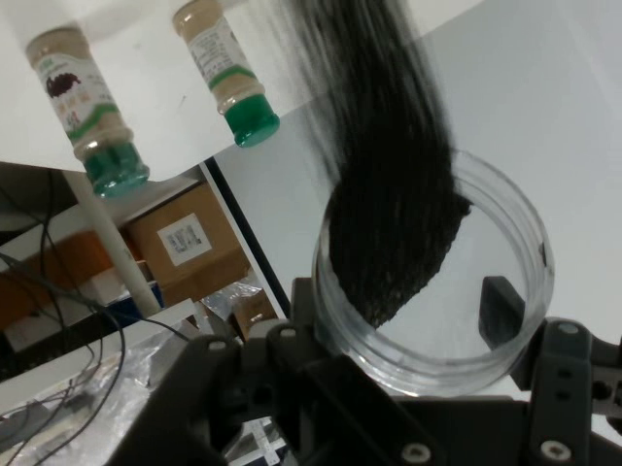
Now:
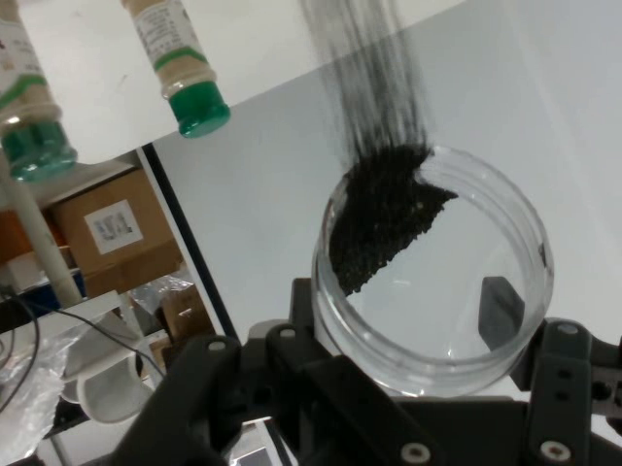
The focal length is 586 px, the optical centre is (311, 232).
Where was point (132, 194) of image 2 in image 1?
[199, 208]
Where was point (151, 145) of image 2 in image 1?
[212, 159]
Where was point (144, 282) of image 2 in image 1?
[216, 290]
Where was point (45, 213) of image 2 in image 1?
[121, 231]
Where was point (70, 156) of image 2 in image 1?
[143, 172]
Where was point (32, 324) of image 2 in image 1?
[118, 334]
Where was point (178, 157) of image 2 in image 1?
[238, 169]
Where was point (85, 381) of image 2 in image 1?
hidden
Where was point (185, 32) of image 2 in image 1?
[234, 52]
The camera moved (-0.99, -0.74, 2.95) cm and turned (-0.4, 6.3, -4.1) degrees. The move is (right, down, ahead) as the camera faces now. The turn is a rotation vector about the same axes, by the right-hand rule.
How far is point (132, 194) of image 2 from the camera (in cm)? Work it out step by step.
Match in image 1: (199, 208)
Lens distortion: small
Corrected for the turn = (199, 208) rotated by (0.4, -6.3, 4.1) degrees = (133, 193)
Disparity in x = 133 - 132 = 1 px, too small to triangulate
Depth by eye ≈ 125.0 cm
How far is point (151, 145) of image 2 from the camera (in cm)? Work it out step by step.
Match in image 1: (212, 159)
Lens distortion: small
Corrected for the turn = (212, 159) rotated by (0.4, -6.3, 4.1) degrees = (150, 144)
Disparity in x = 150 - 151 = -1 px, too small to triangulate
Depth by eye ≈ 92.2 cm
